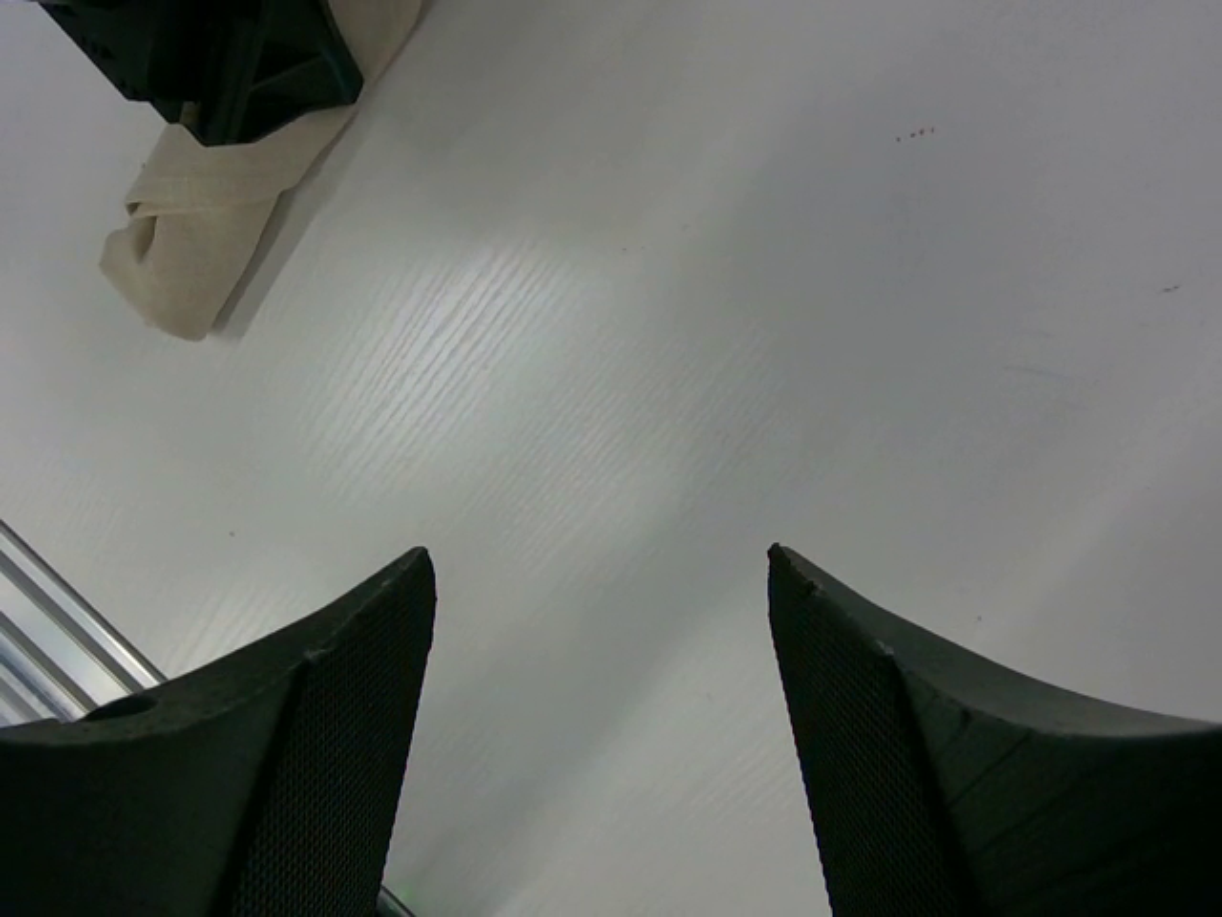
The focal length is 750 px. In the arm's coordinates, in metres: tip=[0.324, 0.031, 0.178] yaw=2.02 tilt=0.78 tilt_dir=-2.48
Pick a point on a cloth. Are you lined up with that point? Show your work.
Cloth: at (201, 201)
Spot straight below the gripper: (683, 466)
Offset right in the picture ≈ -0.196 m
Offset up in the picture ≈ 0.110 m
Picture right, in the arm's axes = (cos(yaw), sin(yaw)) = (cos(2.02), sin(2.02)) = (-0.434, 0.901)
Picture up, in the arm's axes = (-sin(yaw), cos(yaw)) = (-0.901, -0.434)
Move = offset right × picture right + offset up × picture up = -0.196 × (-0.434, 0.901) + 0.110 × (-0.901, -0.434) = (-0.014, -0.224) m
Goal = tip + move = (0.324, 0.031) + (-0.014, -0.224) = (0.310, -0.193) m
Length of the move = √((-0.014)² + (-0.224)²) = 0.224 m
Lined up (within 0.02 m)? 0.224 ≥ 0.02, so no
